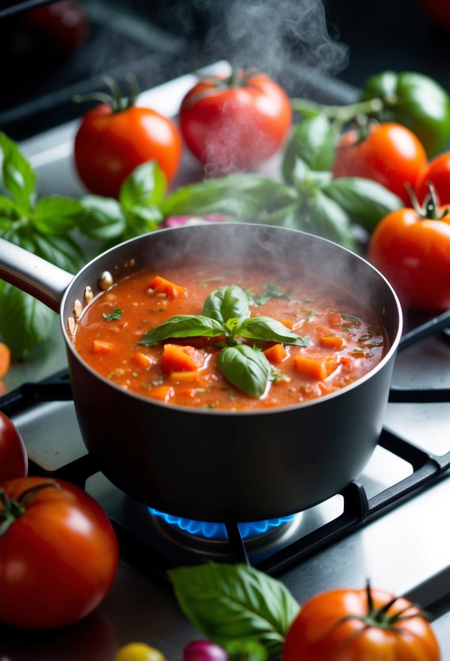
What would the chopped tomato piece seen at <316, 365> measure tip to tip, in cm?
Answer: 2.3
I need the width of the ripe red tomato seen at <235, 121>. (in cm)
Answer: 8.3
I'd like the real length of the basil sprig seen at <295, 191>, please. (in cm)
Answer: 15.7
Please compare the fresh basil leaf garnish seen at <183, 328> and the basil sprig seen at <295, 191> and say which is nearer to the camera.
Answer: fresh basil leaf garnish
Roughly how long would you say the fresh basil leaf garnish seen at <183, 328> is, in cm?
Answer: 4.5
